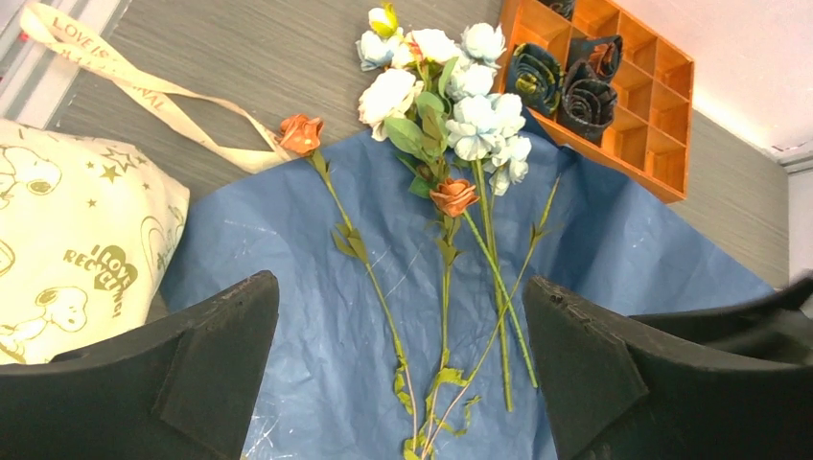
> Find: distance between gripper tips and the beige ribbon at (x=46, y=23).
Around 17.2 in.
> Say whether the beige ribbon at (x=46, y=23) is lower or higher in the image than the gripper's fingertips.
Higher.
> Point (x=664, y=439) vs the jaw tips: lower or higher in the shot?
Lower.
